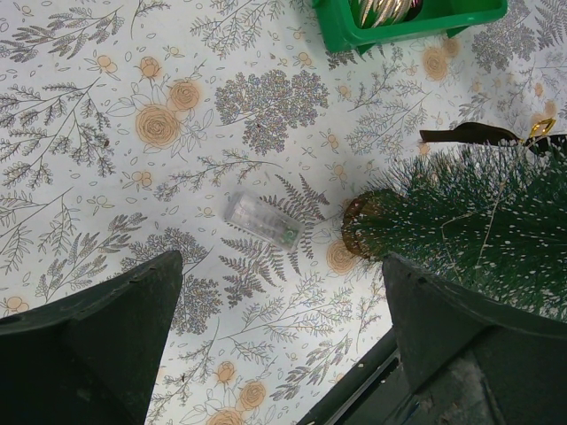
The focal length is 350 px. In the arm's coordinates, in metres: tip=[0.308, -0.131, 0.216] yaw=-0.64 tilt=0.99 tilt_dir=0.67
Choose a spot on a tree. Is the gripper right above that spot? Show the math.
Tree: pixel (475, 212)
Where the gripper would land: (205, 249)
Gap right in the image ~ 0.125 m
Gap up in the image ~ 0.027 m
Image right, in the arm's axes = (cos(yaw), sin(yaw)) = (cos(-0.64), sin(-0.64)) = (0.802, -0.597)
Image up, in the arm's axes = (-sin(yaw), cos(yaw)) = (0.597, 0.802)
Move = gap right * image right + gap up * image up = 0.125 * (0.802, -0.597) + 0.027 * (0.597, 0.802) = (0.116, -0.053) m
New position = tip + move = (0.308, -0.131) + (0.116, -0.053) = (0.424, -0.184) m
Distance to move = sqrt(0.116**2 + (-0.053)**2) = 0.128 m
Lined up (within 0.02 m)? 0.128 >= 0.02, so no
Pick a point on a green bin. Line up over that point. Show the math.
Green bin: pixel (452, 17)
Where the gripper would land: (205, 249)
Gap right in the image ~ 0.257 m
Gap up in the image ~ 0.265 m
Image right, in the arm's axes = (cos(yaw), sin(yaw)) = (cos(-0.64), sin(-0.64)) = (0.802, -0.597)
Image up, in the arm's axes = (-sin(yaw), cos(yaw)) = (0.597, 0.802)
Move = gap right * image right + gap up * image up = 0.257 * (0.802, -0.597) + 0.265 * (0.597, 0.802) = (0.364, 0.059) m
New position = tip + move = (0.308, -0.131) + (0.364, 0.059) = (0.672, -0.072) m
Distance to move = sqrt(0.364**2 + 0.059**2) = 0.369 m
Lined up before the move (within 0.02 m)? 0.369 >= 0.02, so no
